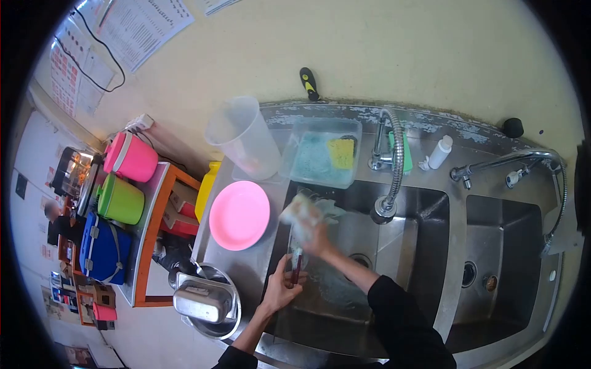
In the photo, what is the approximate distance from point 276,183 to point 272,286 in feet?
0.929

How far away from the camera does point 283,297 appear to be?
0.351 meters

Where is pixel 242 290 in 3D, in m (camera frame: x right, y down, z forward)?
(-0.161, 0.285, 0.445)

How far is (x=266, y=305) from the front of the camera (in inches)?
13.15

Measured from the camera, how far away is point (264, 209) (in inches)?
19.03

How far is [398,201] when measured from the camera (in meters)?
0.726

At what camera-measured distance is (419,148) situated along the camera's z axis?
0.475 m

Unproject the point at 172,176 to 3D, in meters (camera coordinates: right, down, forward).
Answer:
(-0.662, -0.053, 0.815)

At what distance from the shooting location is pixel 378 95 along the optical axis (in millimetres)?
408

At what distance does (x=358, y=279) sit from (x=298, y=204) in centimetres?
23.1

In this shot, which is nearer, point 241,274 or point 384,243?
point 241,274

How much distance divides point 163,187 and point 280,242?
728 millimetres

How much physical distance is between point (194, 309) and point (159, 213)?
2.221 feet

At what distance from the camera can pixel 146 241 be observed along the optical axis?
0.678 m

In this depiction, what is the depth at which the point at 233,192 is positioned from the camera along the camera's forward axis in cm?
51.7

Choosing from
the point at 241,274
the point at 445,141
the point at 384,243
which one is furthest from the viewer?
the point at 384,243

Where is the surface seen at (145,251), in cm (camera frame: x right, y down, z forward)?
(-77.2, 32.3, 66.4)

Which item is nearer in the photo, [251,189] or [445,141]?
[445,141]

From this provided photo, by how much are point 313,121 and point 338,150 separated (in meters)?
0.135

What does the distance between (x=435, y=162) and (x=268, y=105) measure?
50.1cm

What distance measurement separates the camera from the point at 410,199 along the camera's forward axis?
74.2 centimetres

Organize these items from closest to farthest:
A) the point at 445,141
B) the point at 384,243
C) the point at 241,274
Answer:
1. the point at 445,141
2. the point at 241,274
3. the point at 384,243
